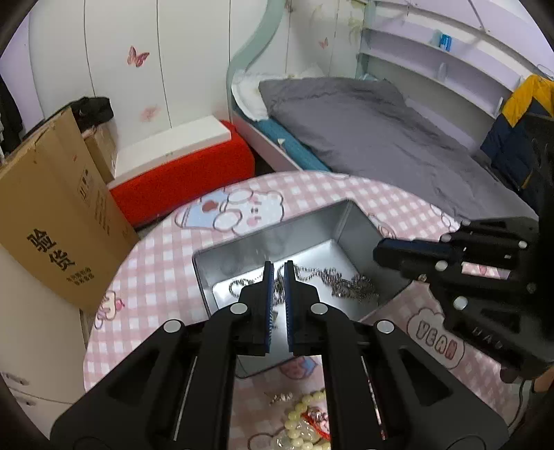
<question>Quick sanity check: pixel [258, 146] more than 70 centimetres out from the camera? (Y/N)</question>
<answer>Y</answer>
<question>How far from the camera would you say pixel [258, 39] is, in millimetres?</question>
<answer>937 millimetres</answer>
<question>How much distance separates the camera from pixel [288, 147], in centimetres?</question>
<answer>86.9 centimetres</answer>
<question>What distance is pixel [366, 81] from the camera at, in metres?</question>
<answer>1.173 metres</answer>
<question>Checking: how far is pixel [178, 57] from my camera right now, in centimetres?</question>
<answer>81.3 centimetres</answer>
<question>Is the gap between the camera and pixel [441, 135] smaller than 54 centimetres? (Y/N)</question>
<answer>N</answer>
